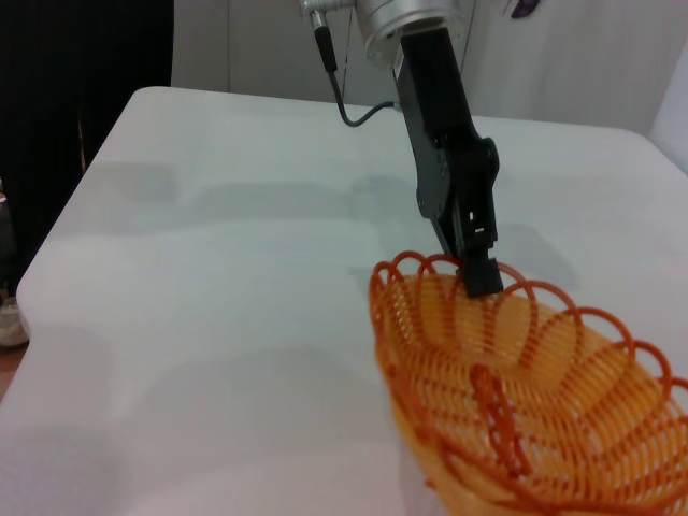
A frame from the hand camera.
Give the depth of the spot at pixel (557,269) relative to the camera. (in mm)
roughly 510 millimeters
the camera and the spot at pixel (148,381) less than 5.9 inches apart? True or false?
false
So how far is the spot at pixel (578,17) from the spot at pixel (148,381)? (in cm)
roughly 96.0 centimeters
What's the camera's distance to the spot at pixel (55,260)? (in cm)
roughly 44.0 centimeters
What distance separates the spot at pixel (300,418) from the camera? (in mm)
roughly 354 millimeters
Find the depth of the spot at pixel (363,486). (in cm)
roughly 32.3 centimeters
